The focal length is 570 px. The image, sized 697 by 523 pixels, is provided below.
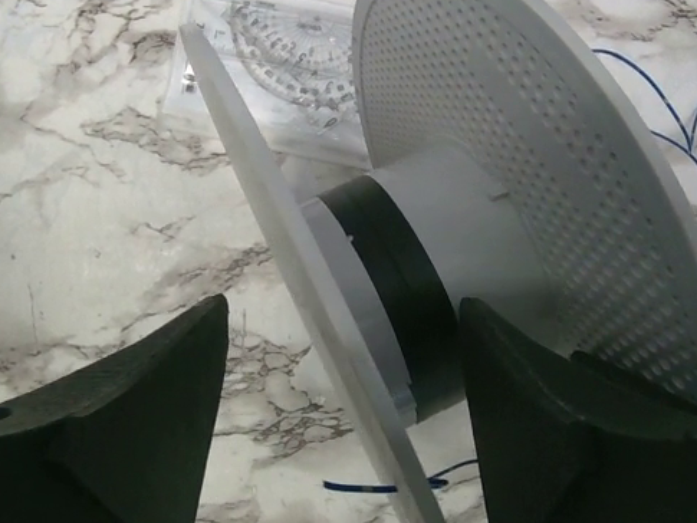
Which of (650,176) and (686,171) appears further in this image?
(686,171)

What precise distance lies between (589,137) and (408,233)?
0.058m

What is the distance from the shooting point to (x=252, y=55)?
0.955 feet

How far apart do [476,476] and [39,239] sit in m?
0.262

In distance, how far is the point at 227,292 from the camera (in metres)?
0.298

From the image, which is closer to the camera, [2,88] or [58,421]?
[58,421]

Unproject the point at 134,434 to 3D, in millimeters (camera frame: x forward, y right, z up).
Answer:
(91, -34, -27)

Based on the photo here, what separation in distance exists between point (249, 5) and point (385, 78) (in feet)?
0.438

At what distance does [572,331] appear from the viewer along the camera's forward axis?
0.497 feet

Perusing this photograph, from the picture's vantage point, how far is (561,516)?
7.2cm

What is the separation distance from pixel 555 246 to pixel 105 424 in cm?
11.1

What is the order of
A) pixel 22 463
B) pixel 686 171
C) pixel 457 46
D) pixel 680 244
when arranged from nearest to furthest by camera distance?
pixel 22 463, pixel 680 244, pixel 457 46, pixel 686 171

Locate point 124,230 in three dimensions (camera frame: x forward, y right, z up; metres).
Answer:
(0.298, -0.117, 0.016)

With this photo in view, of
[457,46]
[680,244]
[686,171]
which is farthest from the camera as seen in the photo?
[686,171]

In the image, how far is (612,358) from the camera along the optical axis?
0.138m

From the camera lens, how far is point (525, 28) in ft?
0.394

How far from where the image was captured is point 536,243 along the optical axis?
0.151m

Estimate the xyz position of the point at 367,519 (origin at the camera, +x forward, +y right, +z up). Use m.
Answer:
(0.302, 0.010, -0.136)

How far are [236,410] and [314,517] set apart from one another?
70mm

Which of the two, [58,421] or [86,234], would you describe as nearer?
[58,421]

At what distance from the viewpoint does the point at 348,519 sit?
30.2 centimetres

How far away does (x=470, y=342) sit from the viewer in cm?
13.3

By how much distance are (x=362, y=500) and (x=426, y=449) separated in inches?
1.70
